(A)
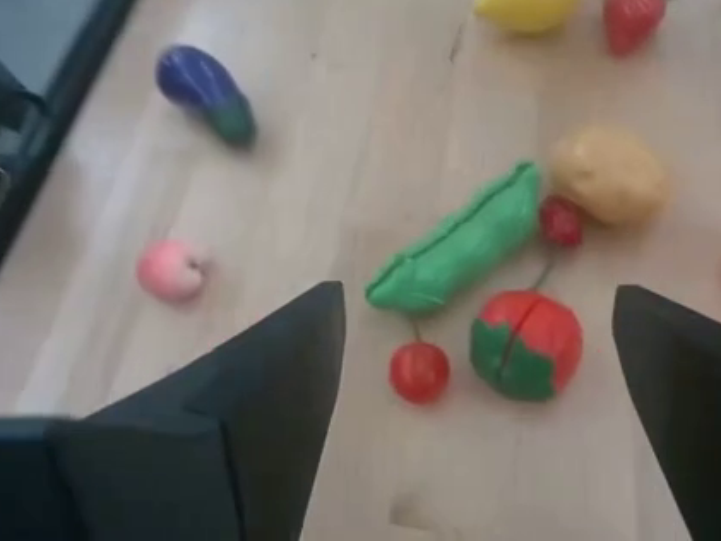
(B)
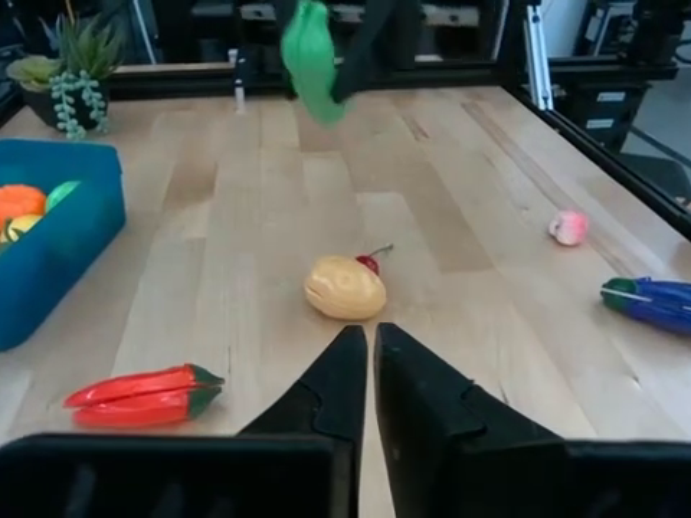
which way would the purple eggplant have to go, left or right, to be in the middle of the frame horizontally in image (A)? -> right
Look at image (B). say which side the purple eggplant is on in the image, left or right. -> right
